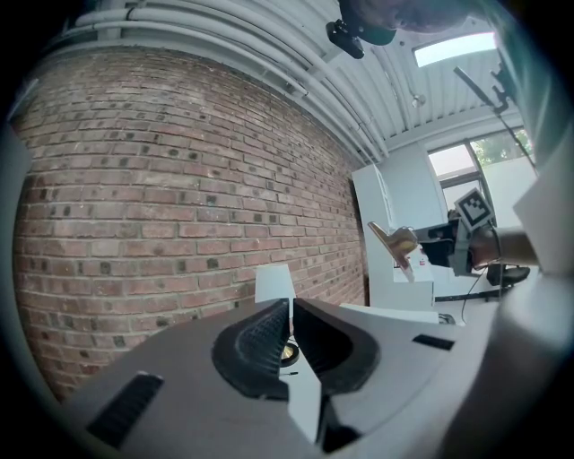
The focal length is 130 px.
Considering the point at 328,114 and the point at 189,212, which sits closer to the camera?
the point at 189,212

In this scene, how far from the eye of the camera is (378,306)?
1083 mm

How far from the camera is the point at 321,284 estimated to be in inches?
31.23

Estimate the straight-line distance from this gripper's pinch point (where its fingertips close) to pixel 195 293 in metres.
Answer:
0.445

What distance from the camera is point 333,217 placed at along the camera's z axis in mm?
1011

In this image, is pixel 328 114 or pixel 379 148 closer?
pixel 328 114

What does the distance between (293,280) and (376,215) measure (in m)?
1.028

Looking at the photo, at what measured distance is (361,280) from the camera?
120.7 cm

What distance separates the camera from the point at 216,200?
479mm

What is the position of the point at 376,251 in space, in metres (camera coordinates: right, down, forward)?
(0.840, 0.201, 1.147)

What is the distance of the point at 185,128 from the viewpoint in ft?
1.342

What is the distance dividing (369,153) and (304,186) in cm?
198.9

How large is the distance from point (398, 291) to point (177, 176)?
1.701m

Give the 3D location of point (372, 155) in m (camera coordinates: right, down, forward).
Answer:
(1.483, -1.318, 1.964)

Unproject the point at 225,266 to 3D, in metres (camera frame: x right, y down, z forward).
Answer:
(-0.231, 0.134, 0.464)

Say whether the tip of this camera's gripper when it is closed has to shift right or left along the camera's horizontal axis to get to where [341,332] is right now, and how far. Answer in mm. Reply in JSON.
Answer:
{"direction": "right", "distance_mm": 19}

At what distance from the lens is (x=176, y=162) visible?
38.7 cm

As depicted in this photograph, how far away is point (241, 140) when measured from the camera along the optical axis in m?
0.589

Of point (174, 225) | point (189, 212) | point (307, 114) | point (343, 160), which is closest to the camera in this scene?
point (174, 225)

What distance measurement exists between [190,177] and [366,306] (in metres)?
1.763

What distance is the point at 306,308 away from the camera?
0.287 feet

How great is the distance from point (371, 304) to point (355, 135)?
2106mm

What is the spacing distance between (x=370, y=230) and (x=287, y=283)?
1.111 meters

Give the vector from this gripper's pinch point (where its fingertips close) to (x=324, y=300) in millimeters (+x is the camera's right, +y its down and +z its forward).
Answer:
(222, 396, 678)

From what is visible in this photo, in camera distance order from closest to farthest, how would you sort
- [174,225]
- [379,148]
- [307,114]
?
[174,225] → [307,114] → [379,148]

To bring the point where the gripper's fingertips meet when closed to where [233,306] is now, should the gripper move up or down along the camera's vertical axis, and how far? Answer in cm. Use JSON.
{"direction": "down", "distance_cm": 23.3}

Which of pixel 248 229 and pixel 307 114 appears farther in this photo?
pixel 307 114
